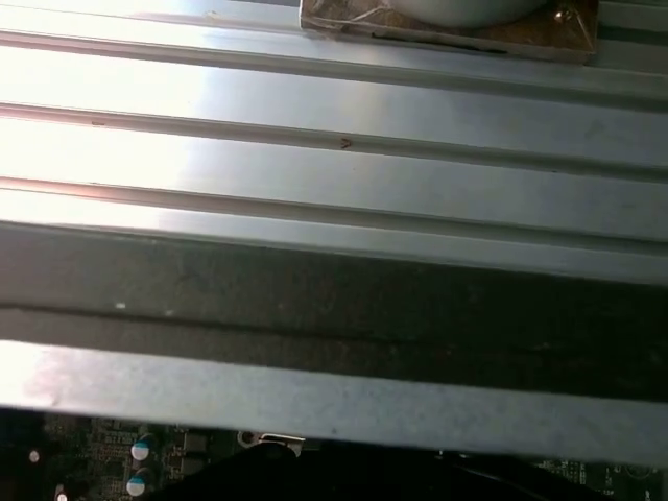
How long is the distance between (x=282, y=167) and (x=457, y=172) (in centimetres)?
9.2

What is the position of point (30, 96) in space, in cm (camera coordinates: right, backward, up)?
(-16.0, -21.8, 8.5)

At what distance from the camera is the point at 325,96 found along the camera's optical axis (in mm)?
222

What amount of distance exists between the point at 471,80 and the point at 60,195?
8.92 inches

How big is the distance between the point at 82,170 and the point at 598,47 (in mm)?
286

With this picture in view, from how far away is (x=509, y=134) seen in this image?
0.221 m

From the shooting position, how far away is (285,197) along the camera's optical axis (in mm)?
215

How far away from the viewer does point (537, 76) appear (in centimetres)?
22.4

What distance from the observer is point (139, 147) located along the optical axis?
0.216 m

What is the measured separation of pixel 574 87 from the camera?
224mm

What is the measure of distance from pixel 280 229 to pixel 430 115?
0.101 metres

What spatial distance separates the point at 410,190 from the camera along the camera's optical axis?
0.712 feet

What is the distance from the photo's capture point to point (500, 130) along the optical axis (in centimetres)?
22.1

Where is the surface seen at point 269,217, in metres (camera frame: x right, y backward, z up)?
(-0.032, -0.215, 0.019)

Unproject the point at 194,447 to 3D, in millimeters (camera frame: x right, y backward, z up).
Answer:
(-60, -180, -84)

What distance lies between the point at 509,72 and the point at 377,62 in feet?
0.238

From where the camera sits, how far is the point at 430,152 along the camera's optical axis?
0.221m

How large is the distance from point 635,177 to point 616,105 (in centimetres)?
4.1
